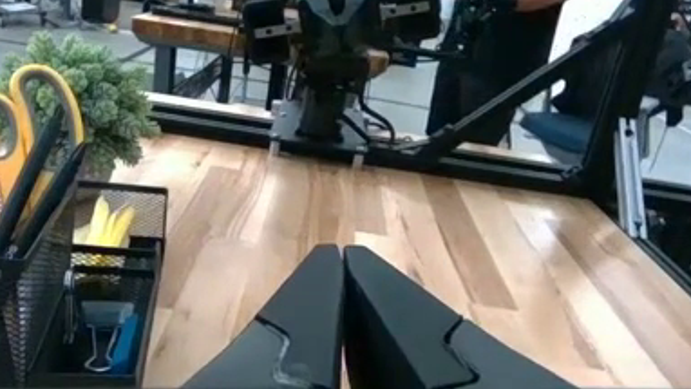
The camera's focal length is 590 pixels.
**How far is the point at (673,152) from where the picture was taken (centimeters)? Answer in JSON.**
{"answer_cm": 336.5}

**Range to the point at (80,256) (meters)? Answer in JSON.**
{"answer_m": 0.372}

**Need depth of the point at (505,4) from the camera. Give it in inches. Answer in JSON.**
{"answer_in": 62.6}

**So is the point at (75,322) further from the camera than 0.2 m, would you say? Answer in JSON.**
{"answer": true}

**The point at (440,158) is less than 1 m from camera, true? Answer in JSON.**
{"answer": true}

